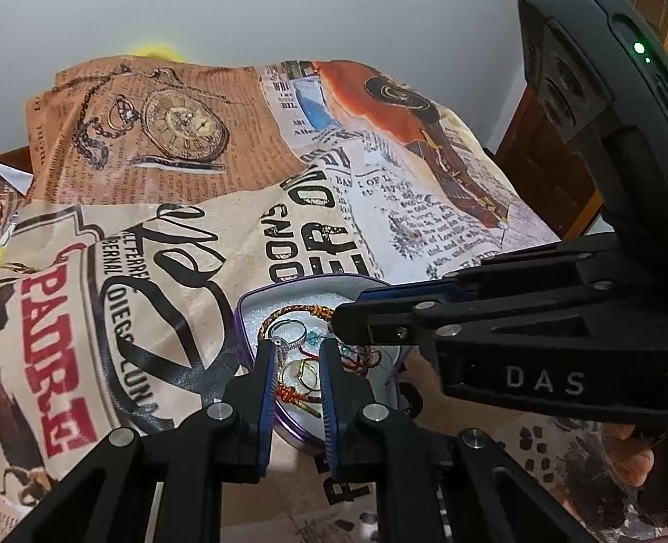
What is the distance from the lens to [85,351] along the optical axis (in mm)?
134

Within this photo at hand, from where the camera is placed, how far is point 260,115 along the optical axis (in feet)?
1.572

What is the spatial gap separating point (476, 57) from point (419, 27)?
46.1 cm

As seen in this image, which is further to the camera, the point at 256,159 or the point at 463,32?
the point at 463,32

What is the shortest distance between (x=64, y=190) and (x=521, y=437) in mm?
457

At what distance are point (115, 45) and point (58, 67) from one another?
242mm

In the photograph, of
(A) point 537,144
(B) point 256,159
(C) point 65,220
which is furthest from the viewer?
(A) point 537,144

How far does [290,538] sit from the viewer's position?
0.379ft

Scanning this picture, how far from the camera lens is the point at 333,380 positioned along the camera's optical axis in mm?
96

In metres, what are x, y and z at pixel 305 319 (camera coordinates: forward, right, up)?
(0.172, -0.015, -0.026)

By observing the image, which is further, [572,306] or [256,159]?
[256,159]

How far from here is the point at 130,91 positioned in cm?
31.5

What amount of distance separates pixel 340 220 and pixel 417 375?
13.9cm

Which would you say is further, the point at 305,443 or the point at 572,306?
the point at 305,443

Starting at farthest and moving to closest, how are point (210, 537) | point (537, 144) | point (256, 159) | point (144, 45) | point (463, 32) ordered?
1. point (537, 144)
2. point (463, 32)
3. point (144, 45)
4. point (256, 159)
5. point (210, 537)

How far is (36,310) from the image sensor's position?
5.22 inches

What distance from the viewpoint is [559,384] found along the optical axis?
5.0cm

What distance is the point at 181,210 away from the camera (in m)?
0.281

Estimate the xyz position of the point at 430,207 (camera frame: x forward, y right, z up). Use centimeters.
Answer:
(29.5, 9.3, 6.0)

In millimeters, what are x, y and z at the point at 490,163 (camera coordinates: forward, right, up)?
(551, 307, 205)

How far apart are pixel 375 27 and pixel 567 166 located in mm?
1305

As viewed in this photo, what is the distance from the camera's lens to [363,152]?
35.1cm

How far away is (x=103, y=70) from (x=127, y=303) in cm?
38.6
